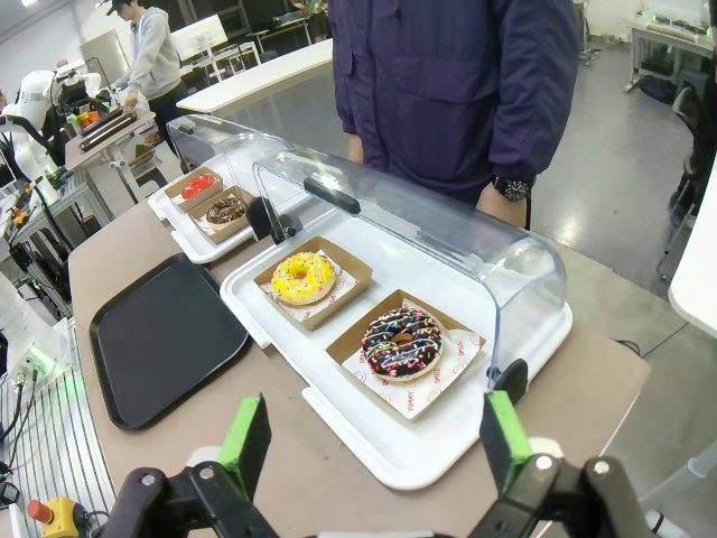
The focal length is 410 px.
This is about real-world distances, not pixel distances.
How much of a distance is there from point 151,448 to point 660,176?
2407 mm

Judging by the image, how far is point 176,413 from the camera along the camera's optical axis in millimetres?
511

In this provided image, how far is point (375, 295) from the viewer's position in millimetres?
562

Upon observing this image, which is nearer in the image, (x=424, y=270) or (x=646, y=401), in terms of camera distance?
(x=424, y=270)

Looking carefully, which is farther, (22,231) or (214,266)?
(22,231)

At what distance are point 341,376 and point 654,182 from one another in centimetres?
208.1

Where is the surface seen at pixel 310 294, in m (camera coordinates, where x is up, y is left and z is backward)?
(-0.017, 0.056, -0.550)

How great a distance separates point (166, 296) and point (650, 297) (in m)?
1.529

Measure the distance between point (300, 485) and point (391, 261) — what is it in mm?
339

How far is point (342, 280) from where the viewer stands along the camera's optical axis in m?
0.575

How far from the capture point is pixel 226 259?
72.1 centimetres

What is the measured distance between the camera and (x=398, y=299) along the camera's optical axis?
1.708ft

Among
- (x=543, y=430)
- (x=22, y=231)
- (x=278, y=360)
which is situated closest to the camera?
(x=543, y=430)

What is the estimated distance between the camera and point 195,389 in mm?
526

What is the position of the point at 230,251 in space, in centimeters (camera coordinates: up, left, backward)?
(5.6, 22.6, -73.1)

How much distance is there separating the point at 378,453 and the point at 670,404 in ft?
3.665

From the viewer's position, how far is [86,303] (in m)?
0.770

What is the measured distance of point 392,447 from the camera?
40.2cm

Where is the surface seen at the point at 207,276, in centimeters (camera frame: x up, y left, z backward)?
(1.0, 25.6, -69.3)

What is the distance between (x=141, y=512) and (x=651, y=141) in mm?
2809

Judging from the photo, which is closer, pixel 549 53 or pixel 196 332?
pixel 549 53

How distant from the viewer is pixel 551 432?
356 millimetres

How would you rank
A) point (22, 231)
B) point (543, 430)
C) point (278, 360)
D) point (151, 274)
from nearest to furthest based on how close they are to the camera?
point (543, 430), point (278, 360), point (151, 274), point (22, 231)
